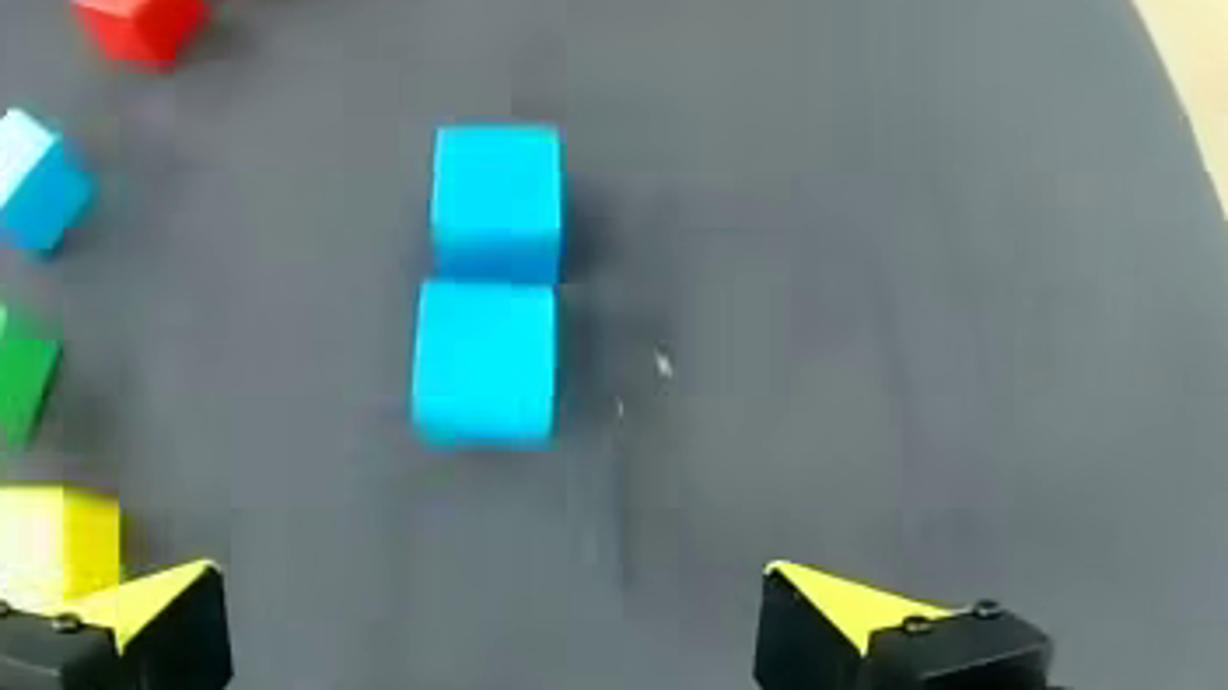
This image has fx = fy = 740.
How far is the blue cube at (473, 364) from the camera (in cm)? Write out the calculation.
Real size ≈ 3.0 cm
Edge pixels: (414, 364), (554, 364)
Size in pixels = 554 - 414 = 140 px
Depth = focal length · real size / size in pixels = 740 · 3.0 / 140 = 15.9 cm
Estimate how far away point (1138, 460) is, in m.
0.181
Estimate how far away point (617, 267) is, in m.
0.201
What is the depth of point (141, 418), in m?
0.183
